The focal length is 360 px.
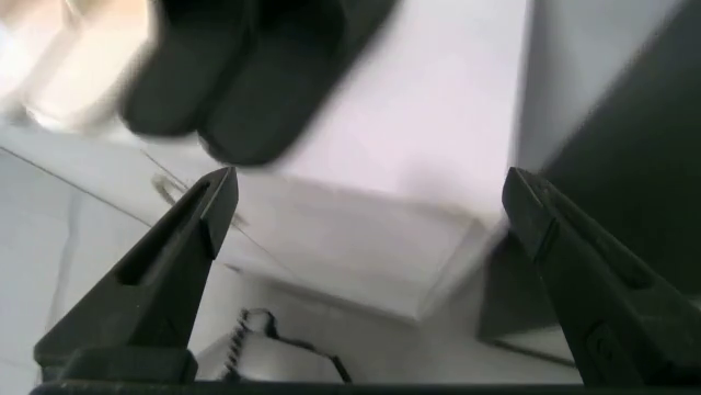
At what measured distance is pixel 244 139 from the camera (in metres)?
0.292

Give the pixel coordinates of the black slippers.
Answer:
(242,66)

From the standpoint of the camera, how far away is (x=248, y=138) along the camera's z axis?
0.292m
